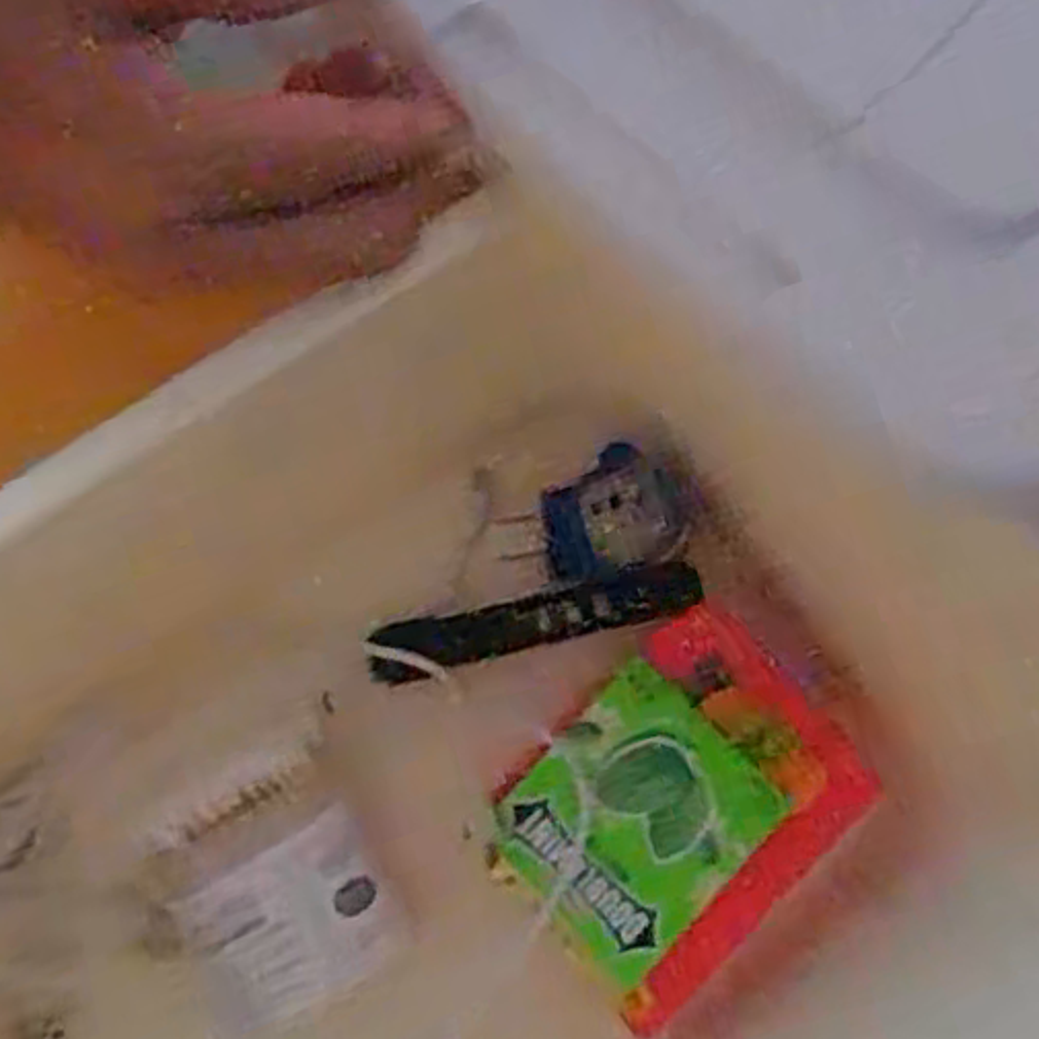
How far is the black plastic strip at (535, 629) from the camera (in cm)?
38.8
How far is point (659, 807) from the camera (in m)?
0.340
